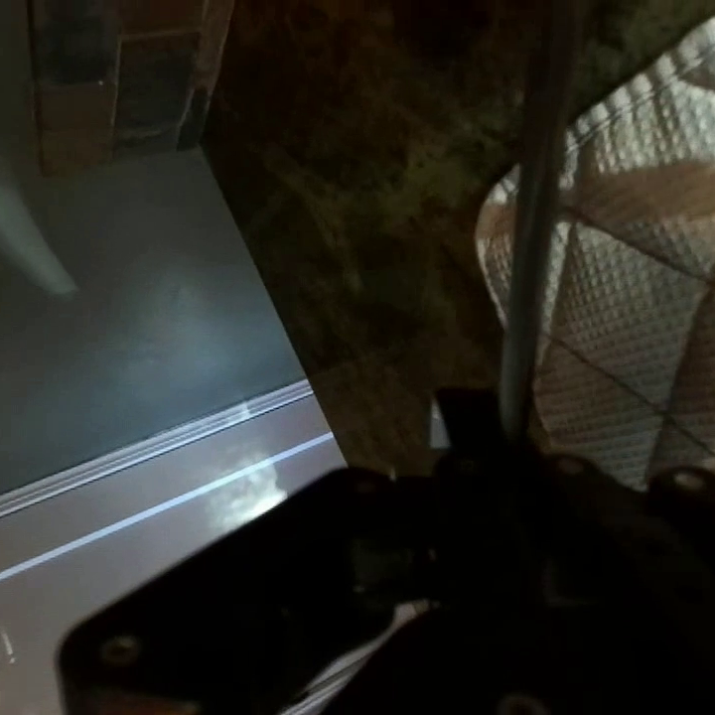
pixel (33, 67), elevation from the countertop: 109 mm
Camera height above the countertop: 185 mm
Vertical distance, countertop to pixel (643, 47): 0 mm
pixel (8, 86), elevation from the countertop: 123 mm
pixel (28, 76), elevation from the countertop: 112 mm
